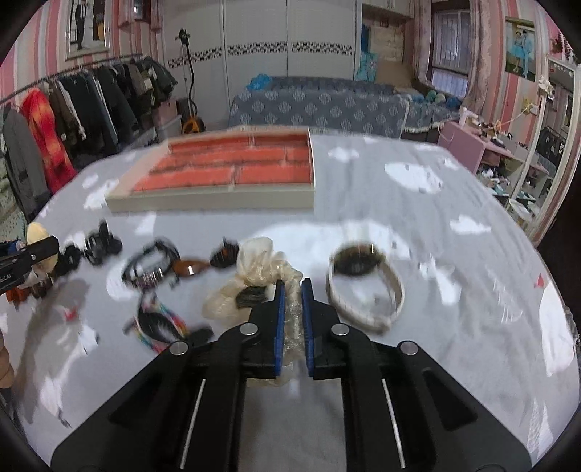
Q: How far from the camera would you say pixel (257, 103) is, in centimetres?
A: Somewhere near 136.4 centimetres.
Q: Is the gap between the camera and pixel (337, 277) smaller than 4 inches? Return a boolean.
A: false
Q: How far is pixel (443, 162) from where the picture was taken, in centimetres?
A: Approximately 39.3 centimetres.
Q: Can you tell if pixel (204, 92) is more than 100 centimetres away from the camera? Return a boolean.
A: true
